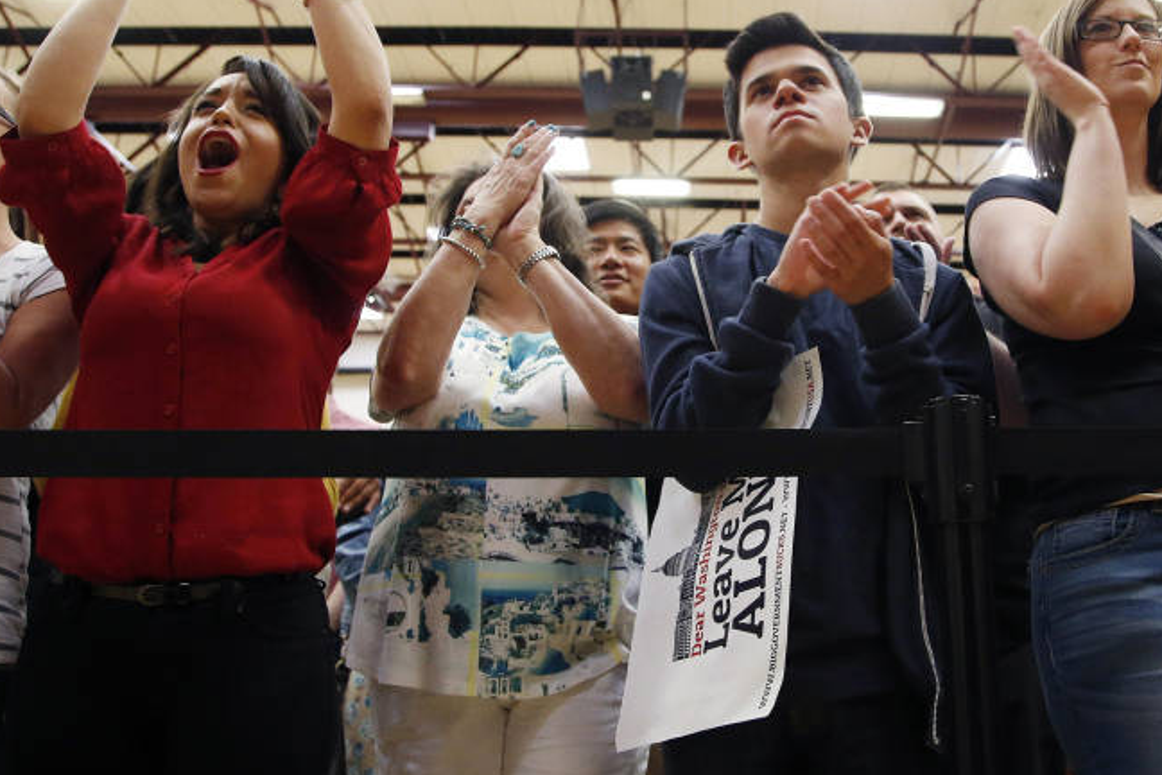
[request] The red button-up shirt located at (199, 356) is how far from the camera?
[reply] It's roughly 64.3in from the lens.
